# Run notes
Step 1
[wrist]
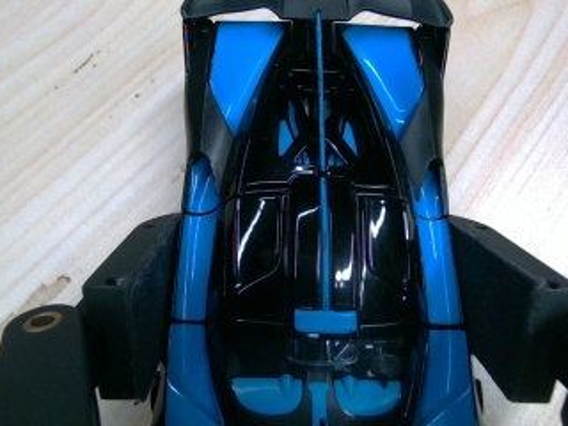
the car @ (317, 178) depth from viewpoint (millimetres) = 82
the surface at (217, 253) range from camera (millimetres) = 80
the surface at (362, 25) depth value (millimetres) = 88
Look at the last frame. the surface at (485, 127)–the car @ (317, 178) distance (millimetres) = 74
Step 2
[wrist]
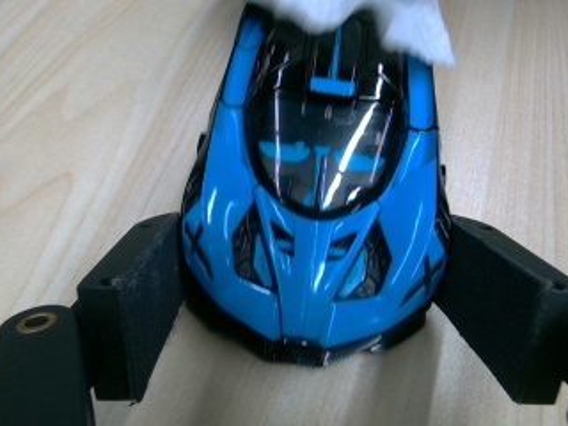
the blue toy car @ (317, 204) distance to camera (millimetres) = 82
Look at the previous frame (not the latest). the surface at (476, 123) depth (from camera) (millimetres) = 125
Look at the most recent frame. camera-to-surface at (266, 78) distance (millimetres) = 89
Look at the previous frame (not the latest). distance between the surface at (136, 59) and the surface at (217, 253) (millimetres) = 96
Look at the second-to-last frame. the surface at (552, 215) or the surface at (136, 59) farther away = surface at (136, 59)
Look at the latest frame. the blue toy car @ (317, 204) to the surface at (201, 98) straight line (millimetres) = 79
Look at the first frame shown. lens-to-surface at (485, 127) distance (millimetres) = 124
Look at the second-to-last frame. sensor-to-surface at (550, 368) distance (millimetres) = 65
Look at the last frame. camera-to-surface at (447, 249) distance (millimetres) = 86
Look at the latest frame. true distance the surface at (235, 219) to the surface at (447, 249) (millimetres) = 47
